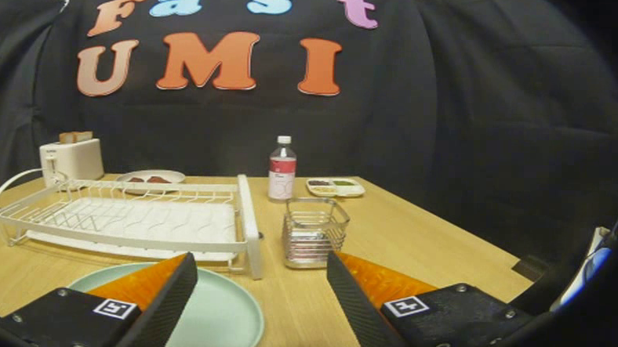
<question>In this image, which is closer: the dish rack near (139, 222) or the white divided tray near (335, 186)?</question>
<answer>The dish rack.</answer>
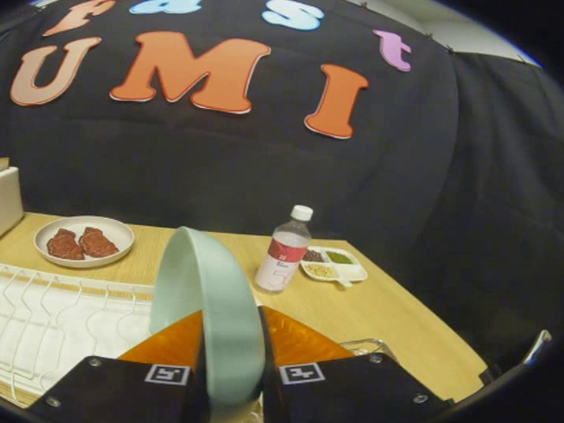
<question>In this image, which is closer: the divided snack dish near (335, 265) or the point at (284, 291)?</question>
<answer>The point at (284, 291).</answer>
